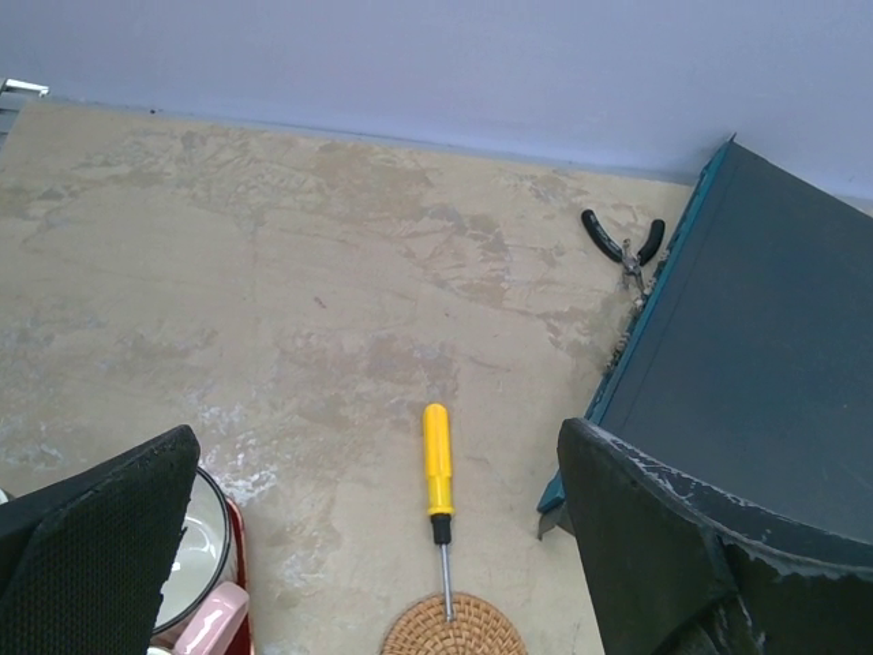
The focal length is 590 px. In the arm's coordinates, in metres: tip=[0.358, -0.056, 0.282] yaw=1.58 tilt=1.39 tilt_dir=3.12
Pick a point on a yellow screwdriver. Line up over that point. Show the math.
Yellow screwdriver: at (438, 435)
Going straight down, the gripper lands at: (330, 591)
Offset right in the image ≈ 0.068 m
Offset up in the image ≈ 0.102 m
Image right, in the arm's axes = (cos(yaw), sin(yaw)) = (cos(1.58), sin(1.58)) = (-0.009, 1.000)
Image up, in the arm's axes = (-sin(yaw), cos(yaw)) = (-1.000, -0.009)
Move = offset right × image right + offset up × image up = 0.068 × (-0.009, 1.000) + 0.102 × (-1.000, -0.009) = (-0.103, 0.067) m
New position = tip + move = (0.358, -0.056) + (-0.103, 0.067) = (0.255, 0.011) m
Length of the move = √((-0.103)² + 0.067²) = 0.123 m
Lined up to begin with (within 0.02 m)? 0.123 ≥ 0.02, so no
